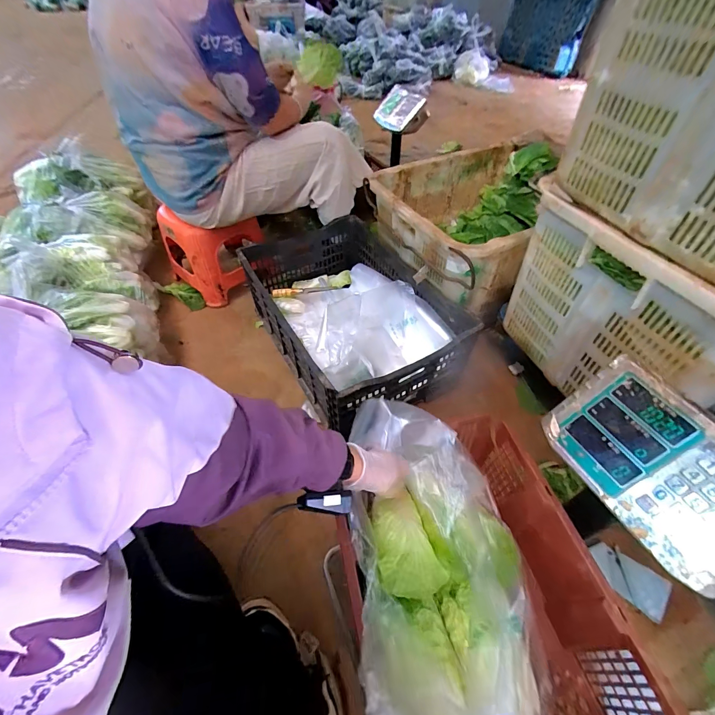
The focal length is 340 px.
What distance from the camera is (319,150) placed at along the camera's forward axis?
3.054 feet

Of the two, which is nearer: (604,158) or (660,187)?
(660,187)

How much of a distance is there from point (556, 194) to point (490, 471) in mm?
512

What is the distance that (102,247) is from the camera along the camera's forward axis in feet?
3.15

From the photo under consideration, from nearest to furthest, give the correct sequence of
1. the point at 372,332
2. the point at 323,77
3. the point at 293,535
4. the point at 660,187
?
the point at 660,187 → the point at 293,535 → the point at 372,332 → the point at 323,77

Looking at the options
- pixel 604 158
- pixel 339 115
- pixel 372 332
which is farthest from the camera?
pixel 339 115

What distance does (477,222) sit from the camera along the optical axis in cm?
119.3

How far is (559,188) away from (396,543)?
24.81 inches

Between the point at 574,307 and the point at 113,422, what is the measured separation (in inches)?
28.37

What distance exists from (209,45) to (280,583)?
1.07m

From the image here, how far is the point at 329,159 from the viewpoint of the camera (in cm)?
95.7

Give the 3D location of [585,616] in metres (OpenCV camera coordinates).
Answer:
(0.321, 0.364, 0.484)

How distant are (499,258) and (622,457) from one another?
525mm

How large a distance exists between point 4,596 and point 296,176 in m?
1.00

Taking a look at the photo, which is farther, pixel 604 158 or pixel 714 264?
pixel 604 158

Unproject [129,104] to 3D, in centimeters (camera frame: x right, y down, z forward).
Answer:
(-50.0, -55.6, 75.5)

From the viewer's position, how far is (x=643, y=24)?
0.43 meters

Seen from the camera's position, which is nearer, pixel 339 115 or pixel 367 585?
pixel 367 585

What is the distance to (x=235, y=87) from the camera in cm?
77.7

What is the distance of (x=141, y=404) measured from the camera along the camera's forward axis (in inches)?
7.96

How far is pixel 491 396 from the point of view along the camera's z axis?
0.98 m

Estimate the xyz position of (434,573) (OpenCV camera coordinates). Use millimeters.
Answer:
(107, 298, 475)

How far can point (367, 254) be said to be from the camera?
1110 millimetres
